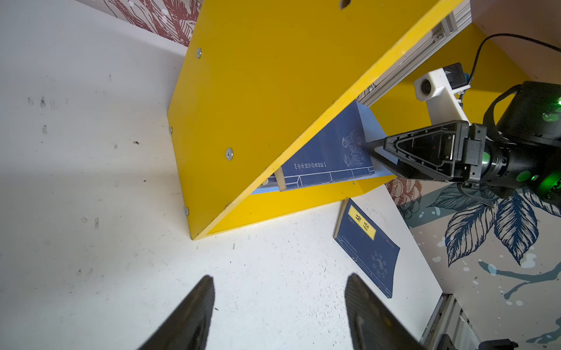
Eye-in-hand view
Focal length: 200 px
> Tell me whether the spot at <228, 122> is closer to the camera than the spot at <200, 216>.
Yep
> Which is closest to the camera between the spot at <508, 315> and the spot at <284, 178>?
Going with the spot at <284, 178>.
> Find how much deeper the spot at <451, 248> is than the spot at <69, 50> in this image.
The gap is 384 mm.
